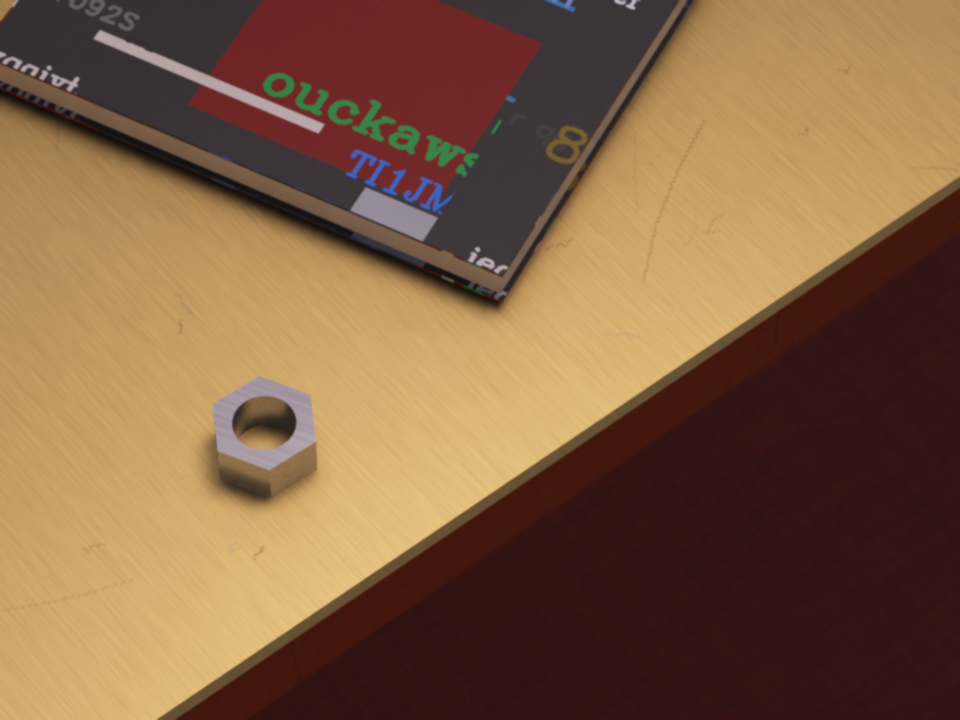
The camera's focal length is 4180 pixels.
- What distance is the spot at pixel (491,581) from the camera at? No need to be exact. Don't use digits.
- one hundred eighty-one centimetres
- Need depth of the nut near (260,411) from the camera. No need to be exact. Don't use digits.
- one hundred ten centimetres
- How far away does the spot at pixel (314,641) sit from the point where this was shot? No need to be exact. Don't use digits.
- one hundred eight centimetres
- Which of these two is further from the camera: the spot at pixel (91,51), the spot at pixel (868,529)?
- the spot at pixel (868,529)
